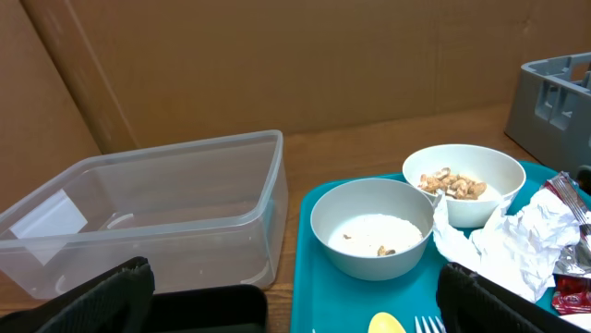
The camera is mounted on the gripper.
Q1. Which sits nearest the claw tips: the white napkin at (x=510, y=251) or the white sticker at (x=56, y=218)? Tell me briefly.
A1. The nearer one: the white napkin.

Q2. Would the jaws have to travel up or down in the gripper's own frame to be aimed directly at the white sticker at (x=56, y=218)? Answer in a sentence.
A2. You'd move down.

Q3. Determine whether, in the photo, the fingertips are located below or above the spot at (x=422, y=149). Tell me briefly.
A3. In the photo, the fingertips are below the spot at (x=422, y=149).

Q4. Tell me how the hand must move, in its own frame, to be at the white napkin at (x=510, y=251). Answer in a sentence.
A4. You'd move 6.9 inches to the right, 3.8 inches down and 4.6 inches forward.

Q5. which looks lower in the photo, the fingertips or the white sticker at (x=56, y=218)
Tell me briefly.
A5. In the photo, the fingertips appear lower than the white sticker at (x=56, y=218).

